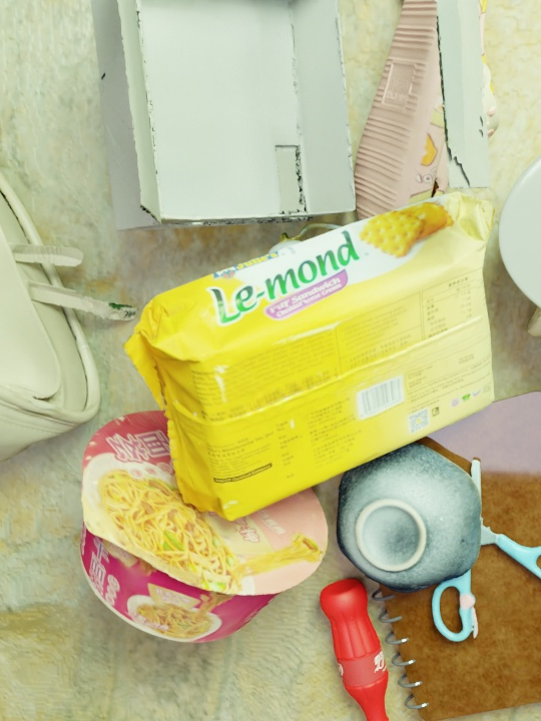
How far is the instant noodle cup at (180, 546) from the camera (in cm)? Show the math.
Opposite edges: (81, 531), (327, 531)
Actual size ≈ 17.2 cm
Size in the image = 327 - 81 = 246 px
Focal length ≈ 920 px
Depth = focal length * actual size / size in the image = 920 * 17.2 / 246 = 64.3 cm
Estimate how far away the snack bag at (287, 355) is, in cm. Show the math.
Opposite edges: (130, 360), (492, 212)
Actual size ≈ 24.9 cm
Size in the image = sqrt((492 - 130)^2 + (360 - 212)^2) = 391 px
Depth = focal length * actual size / size in the image = 920 * 24.9 / 391 = 58.6 cm
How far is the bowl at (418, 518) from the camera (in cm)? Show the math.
Opposite edges: (409, 444), (408, 591)
Actual size ≈ 10.3 cm
Size in the image = sqrt((409 - 408)^2 + (591 - 444)^2) = 147 px
Depth = focal length * actual size / size in the image = 920 * 10.3 / 147 = 64.5 cm
